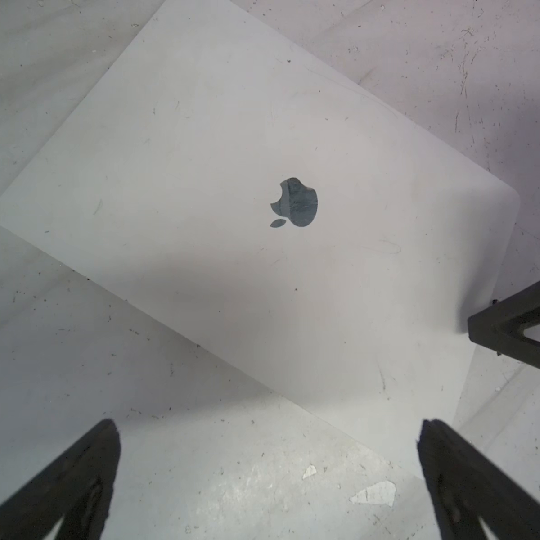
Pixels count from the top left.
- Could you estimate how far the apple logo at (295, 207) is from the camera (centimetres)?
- Roughly 20 centimetres.
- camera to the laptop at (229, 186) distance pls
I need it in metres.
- The laptop at (229, 186) sits about 0.20 metres away.
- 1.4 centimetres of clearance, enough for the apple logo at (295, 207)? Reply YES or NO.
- NO
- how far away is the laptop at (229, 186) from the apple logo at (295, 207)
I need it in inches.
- 2 inches or so.
